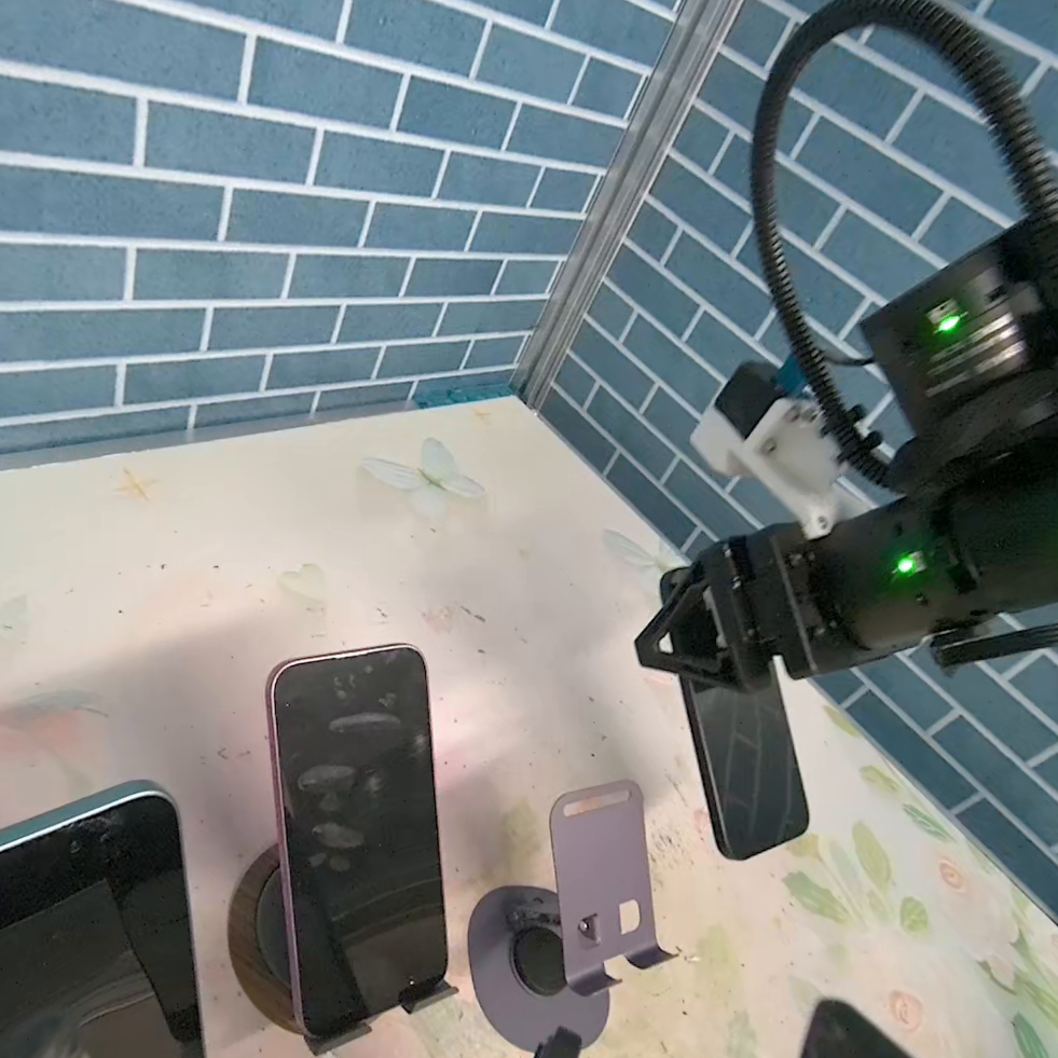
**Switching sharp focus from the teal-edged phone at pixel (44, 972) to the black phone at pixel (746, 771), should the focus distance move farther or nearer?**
farther

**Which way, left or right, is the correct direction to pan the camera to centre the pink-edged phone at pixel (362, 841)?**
left

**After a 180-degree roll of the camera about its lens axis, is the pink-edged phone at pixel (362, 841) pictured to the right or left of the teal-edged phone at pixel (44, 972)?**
left

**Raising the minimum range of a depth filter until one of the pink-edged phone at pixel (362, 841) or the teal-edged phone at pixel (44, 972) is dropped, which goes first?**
the teal-edged phone

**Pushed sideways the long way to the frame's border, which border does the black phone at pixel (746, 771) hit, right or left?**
left

